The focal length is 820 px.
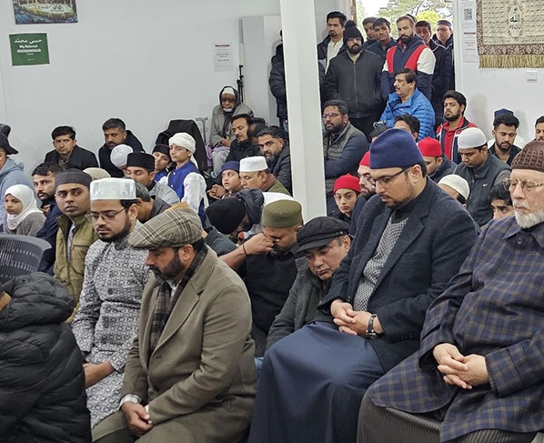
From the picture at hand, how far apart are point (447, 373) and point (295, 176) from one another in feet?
7.77

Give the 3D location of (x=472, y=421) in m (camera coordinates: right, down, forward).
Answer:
(0.59, 0.59, 2.45)

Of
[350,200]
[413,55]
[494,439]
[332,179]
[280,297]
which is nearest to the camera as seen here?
[494,439]

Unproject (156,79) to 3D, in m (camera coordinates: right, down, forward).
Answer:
(-1.20, -1.49, 8.59)

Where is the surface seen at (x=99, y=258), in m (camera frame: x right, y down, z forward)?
(-0.78, 0.17, 3.79)

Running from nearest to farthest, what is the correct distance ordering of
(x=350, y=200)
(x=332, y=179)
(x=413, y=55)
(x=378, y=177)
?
(x=378, y=177), (x=350, y=200), (x=332, y=179), (x=413, y=55)

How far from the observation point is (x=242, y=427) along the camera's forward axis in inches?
135

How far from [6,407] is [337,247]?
1337 mm

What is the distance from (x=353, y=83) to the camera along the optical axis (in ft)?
26.3

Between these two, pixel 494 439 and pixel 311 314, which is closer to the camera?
pixel 494 439

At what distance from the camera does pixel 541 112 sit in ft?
25.0

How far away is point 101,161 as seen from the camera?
7718mm

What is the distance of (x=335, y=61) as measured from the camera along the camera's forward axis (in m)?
8.20

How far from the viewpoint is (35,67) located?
25.6 ft

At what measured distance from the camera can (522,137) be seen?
7.85 meters

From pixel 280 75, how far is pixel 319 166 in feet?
12.4

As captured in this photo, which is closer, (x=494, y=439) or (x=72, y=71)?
(x=494, y=439)

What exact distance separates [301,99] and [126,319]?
1.66 m

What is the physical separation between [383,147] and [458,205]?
0.35 metres

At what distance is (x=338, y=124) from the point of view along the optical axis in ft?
21.4

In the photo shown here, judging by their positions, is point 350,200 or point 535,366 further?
point 350,200

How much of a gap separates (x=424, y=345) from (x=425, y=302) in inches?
8.9

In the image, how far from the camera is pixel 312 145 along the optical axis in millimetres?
4709
